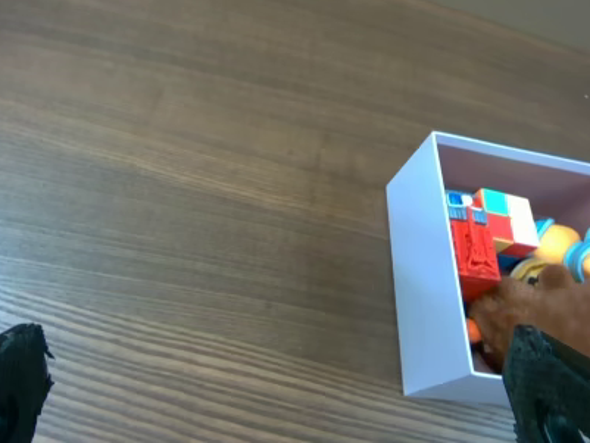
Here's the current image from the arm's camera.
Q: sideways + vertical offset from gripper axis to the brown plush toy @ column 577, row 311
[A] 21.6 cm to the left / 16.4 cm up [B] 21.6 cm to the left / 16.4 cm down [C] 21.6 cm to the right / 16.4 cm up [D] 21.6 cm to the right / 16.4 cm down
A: [D]
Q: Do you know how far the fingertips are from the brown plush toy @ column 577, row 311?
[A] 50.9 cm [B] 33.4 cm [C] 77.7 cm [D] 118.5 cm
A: [B]
